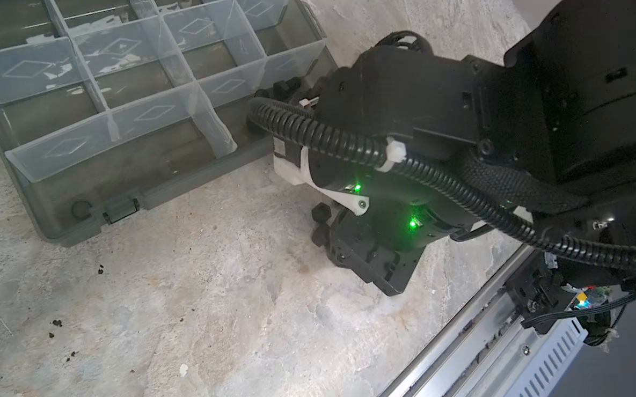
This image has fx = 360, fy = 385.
<question>Please report the distance between the lens and pixel (313,358). Give it in centimetres.</question>
<answer>33.1cm</answer>
<question>Depth order question: does pixel (95,361) come after pixel (613,325) going away from the camera? (Y/N)</question>
<answer>N</answer>
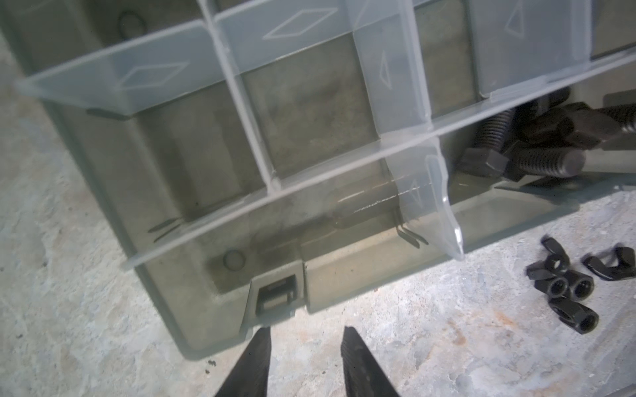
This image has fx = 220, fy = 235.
<question>Please report the distance between the lens and pixel (558,150). Give it in centimetres.</question>
<answer>12.5cm</answer>
<question>Depth order question: does pixel (152,208) come after pixel (259,281) going away from the camera? (Y/N)</question>
<answer>N</answer>
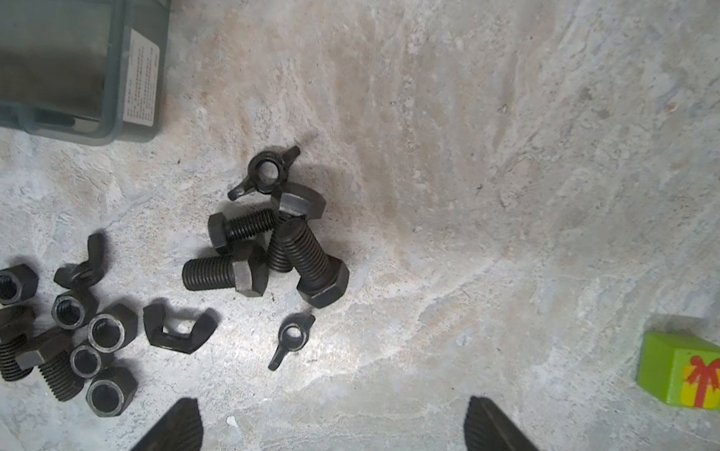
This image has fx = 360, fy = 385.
<question>Please report the distance between the lens and pixel (551,158). Give it in centimetres.</question>
<answer>19.8cm</answer>
<question>Depth order question: does pixel (214,40) come after pixel (238,437) going away from the camera? (Y/N)</question>
<answer>N</answer>
